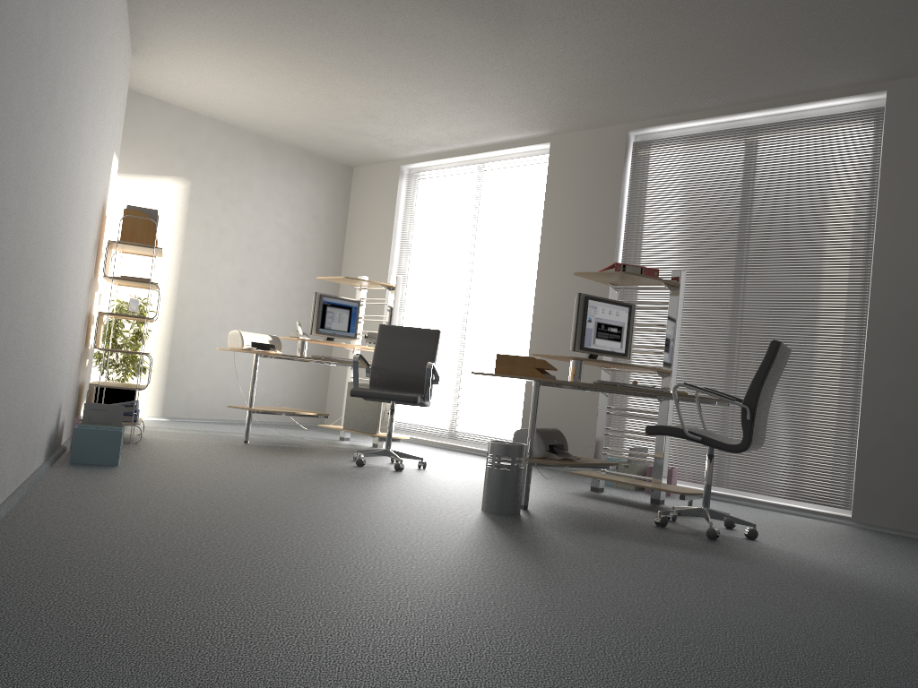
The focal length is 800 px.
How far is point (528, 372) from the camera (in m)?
4.589
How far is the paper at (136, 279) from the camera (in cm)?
587.6
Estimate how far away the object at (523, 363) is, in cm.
462.2
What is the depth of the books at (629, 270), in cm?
533.6
